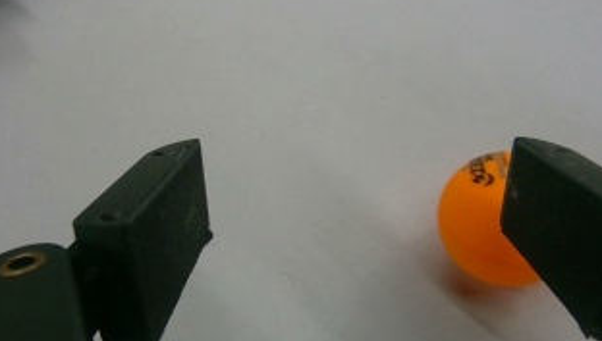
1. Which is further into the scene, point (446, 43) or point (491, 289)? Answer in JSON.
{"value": "point (446, 43)"}
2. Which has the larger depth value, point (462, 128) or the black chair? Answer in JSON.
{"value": null}
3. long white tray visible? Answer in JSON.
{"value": false}
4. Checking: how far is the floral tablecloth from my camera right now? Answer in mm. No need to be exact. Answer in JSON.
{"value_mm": null}
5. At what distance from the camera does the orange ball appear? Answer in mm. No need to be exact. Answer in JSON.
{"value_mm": 114}
